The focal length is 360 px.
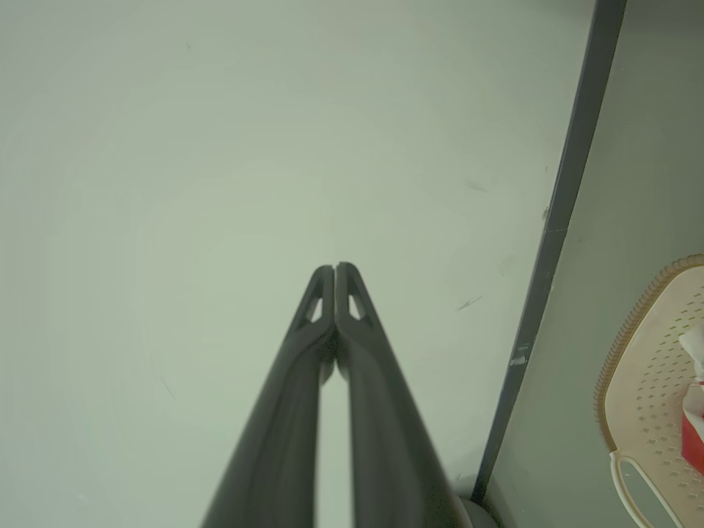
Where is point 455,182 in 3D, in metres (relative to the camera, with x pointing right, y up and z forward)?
(0.159, 0.127, 0.578)

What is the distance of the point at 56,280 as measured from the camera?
526 mm

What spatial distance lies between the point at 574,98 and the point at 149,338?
78.1cm

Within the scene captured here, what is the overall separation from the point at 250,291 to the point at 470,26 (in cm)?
49.8

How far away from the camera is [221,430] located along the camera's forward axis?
0.810 metres

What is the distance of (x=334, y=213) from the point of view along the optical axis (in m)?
0.569

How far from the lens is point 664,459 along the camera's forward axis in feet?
1.386

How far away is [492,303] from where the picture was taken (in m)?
0.751

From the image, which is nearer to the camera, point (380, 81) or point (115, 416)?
point (380, 81)

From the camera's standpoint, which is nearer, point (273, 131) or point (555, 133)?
point (273, 131)

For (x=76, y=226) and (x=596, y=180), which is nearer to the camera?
(x=76, y=226)

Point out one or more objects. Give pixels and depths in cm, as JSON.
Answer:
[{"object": "basket", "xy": [647, 367], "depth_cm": 42.2}]

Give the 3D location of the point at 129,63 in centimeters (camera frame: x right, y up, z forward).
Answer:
(-26.0, 23.6, 39.6)

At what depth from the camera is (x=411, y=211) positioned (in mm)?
594

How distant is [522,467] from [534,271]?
0.557 m

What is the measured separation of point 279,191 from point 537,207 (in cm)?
42.8

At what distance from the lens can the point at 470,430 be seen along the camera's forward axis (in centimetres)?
102.2

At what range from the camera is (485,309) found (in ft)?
2.479
